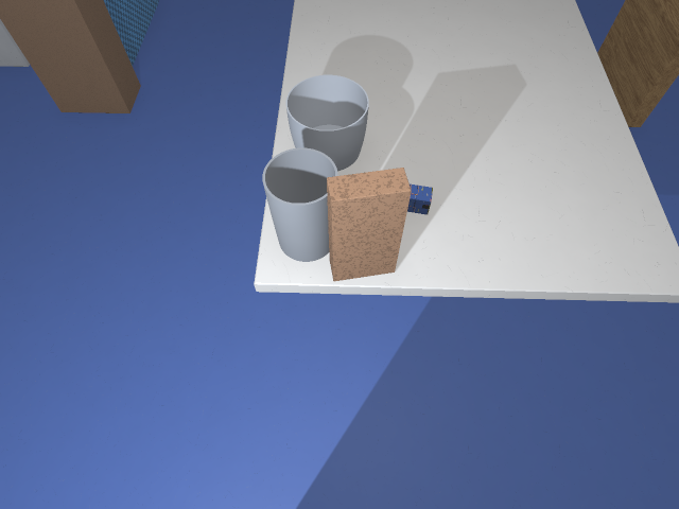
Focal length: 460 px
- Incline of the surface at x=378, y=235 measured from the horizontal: 90°
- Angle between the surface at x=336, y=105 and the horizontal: 84°
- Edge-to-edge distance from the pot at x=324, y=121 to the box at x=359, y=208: 18 cm
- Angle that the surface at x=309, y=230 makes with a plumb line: 2°
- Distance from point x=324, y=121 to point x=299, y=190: 23 cm
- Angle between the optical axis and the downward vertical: 32°
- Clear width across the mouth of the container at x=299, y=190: 10 cm
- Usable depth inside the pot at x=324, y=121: 11 cm
